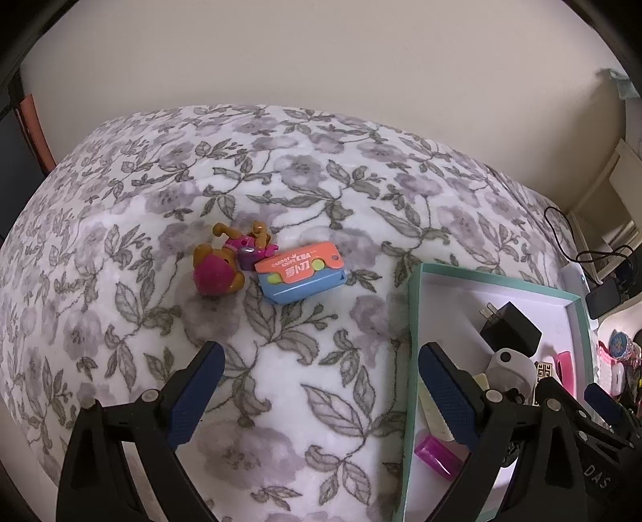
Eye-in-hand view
Q1. How wide does the hand have to open to take the blue-orange toy at x=297, y=274 in centimetres?
A1. ~3.9 centimeters

Q2. real length of the blue-orange toy at x=297, y=274 in centimetres?
A2. ~6.7 centimeters

Q3. Depth to the flowered blanket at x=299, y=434, please. Use centimetres.
A3. ~14.9 centimeters

Q4. depth from camera for the blue-orange toy at x=297, y=274
Use centimetres.
A4. ~18.8 centimeters

